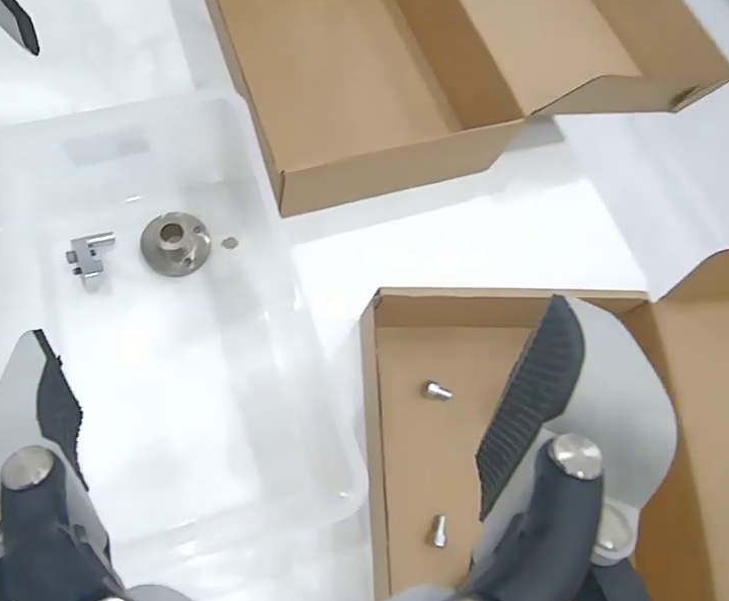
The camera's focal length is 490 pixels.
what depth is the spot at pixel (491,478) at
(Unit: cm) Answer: 9.8 centimeters
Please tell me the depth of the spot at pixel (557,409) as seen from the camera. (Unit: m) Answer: 0.086 meters
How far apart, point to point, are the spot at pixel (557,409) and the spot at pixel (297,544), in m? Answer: 0.306 meters
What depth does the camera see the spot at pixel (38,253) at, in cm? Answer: 36.0 centimeters
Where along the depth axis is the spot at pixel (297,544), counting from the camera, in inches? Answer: 13.4 inches
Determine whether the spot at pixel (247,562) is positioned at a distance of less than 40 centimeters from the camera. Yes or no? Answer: yes
